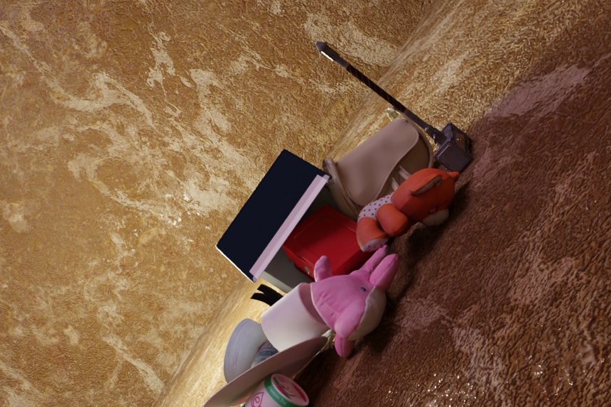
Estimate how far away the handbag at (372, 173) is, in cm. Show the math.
Edges: (332, 196), (422, 133)
Real span across the view ≈ 20.9 cm
Span in the image = sqrt((422 - 332)^2 + (196 - 133)^2) = 110 px
Focal length ≈ 650 px
Distance = focal length * real span / span in the image = 650 * 20.9 / 110 = 123.5 cm
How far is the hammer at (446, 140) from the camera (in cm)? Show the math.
Edges: (315, 45), (473, 160)
Real span across the view ≈ 33.2 cm
Span in the image = sqrt((473 - 315)^2 + (160 - 45)^2) = 195 px
Distance = focal length * real span / span in the image = 650 * 33.2 / 195 = 110.7 cm
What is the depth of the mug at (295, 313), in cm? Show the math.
Edges: (263, 332), (315, 308)
Real span across the view ≈ 9.8 cm
Span in the image = sqrt((315 - 263)^2 + (332 - 308)^2) = 57 px
Distance = focal length * real span / span in the image = 650 * 9.8 / 57 = 111.8 cm
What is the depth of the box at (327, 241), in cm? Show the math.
Edges: (299, 270), (354, 221)
Real span across the view ≈ 13.6 cm
Span in the image = sqrt((354 - 299)^2 + (270 - 221)^2) = 74 px
Distance = focal length * real span / span in the image = 650 * 13.6 / 74 = 119.5 cm
